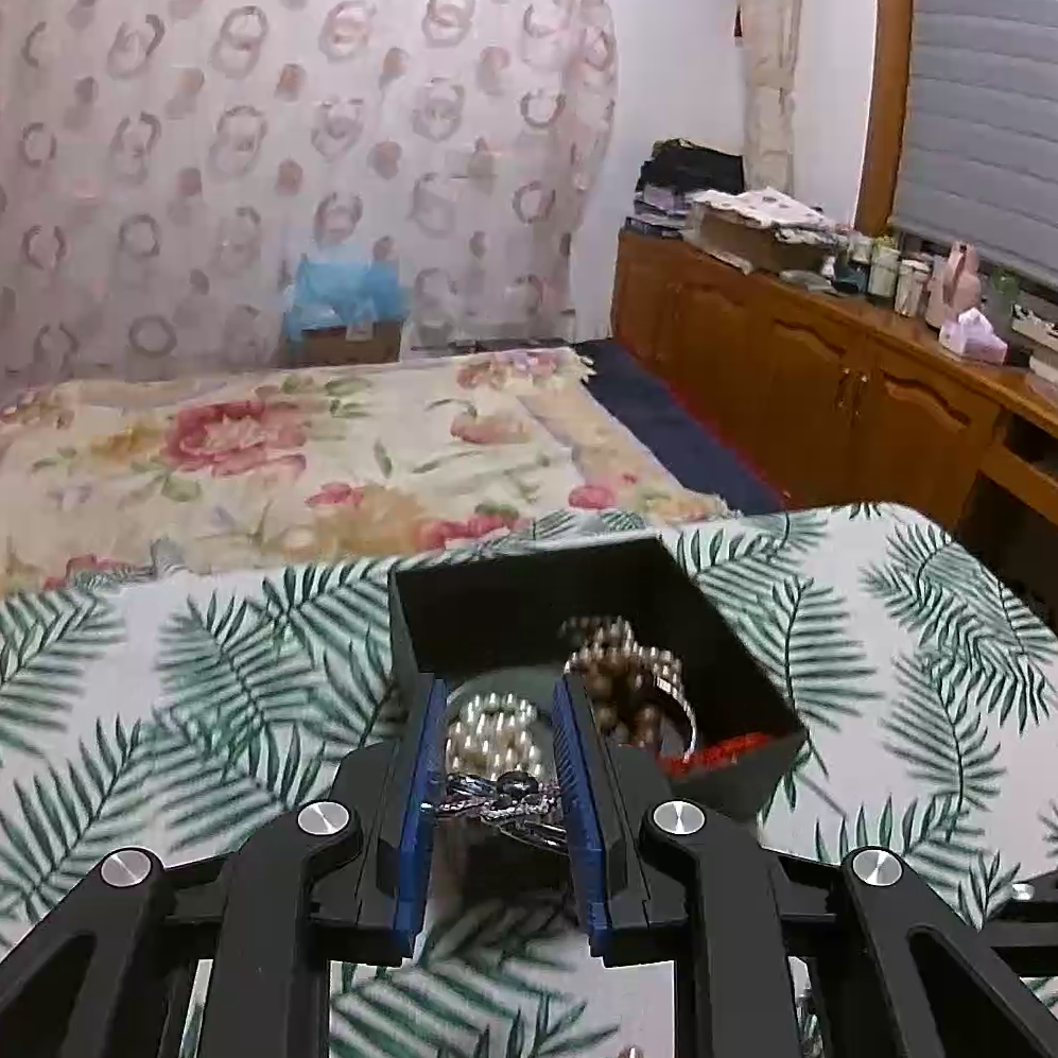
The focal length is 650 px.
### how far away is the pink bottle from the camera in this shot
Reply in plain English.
Around 124.9 centimeters.

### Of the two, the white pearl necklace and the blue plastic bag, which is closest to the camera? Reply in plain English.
The white pearl necklace, I think.

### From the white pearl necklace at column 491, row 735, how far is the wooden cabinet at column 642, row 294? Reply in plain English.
About 215.4 centimeters.

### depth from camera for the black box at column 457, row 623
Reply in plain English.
It's about 28.8 centimeters away.

